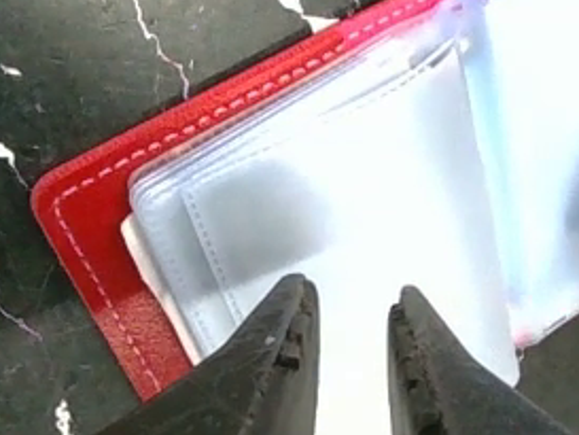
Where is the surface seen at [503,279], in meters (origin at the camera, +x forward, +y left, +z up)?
(0.200, -0.048, -0.014)

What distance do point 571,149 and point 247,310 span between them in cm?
7.8

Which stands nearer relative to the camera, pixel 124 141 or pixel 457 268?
pixel 124 141

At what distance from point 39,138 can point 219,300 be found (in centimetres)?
4.2

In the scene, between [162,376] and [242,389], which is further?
[162,376]

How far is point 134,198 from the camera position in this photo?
5.78 inches

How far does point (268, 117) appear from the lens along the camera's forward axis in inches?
5.97

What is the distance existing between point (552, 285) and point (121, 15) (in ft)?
0.395

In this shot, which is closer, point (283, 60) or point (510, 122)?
point (283, 60)

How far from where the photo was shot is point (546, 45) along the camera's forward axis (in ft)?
0.566

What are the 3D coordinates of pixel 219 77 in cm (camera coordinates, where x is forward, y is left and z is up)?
(15.2, 1.1, 2.3)

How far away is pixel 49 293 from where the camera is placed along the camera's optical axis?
157mm

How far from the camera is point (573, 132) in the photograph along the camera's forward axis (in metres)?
0.188

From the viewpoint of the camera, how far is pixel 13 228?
0.485 ft

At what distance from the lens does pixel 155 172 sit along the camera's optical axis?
0.148 m

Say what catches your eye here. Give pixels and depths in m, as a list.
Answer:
- pale light-blue credit card [393,198]: 0.171 m
- card holder [117,240]: 0.155 m

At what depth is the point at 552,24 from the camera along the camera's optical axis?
171 millimetres

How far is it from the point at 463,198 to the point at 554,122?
0.083 ft
